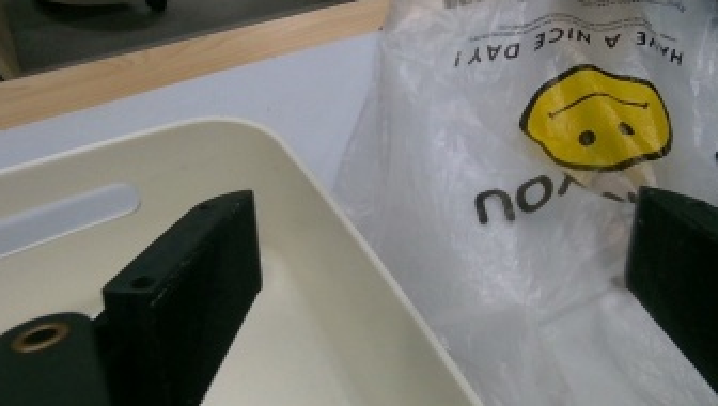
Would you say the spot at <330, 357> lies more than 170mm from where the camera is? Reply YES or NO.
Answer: YES
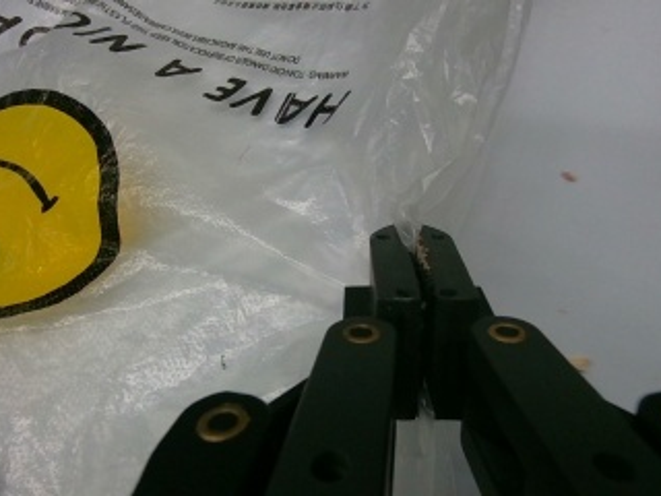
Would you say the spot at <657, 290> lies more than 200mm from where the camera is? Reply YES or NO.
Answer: NO
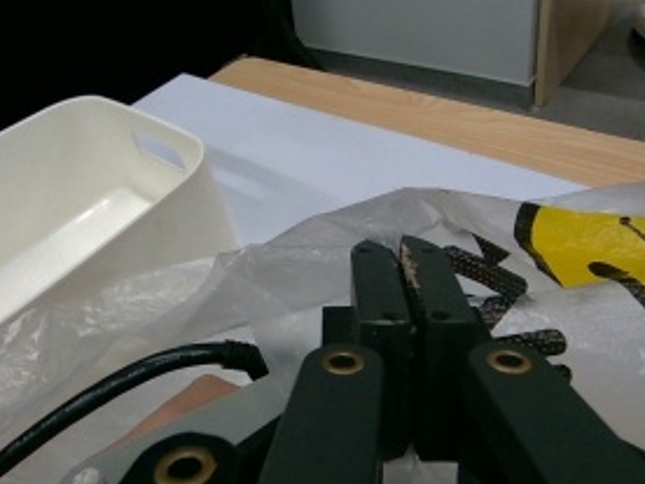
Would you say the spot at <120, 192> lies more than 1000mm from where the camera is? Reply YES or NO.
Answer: NO
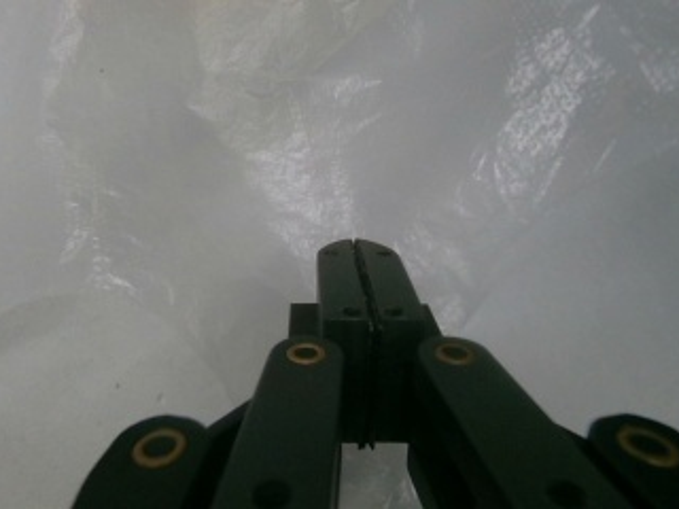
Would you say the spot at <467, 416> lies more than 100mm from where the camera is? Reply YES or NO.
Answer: NO
